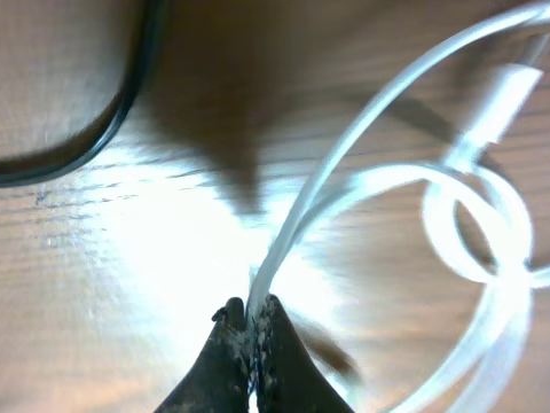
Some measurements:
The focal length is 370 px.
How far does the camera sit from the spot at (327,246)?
125 mm.
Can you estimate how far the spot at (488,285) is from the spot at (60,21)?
159 mm.
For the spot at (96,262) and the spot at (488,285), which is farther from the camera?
The spot at (488,285).
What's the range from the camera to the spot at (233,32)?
89 mm.
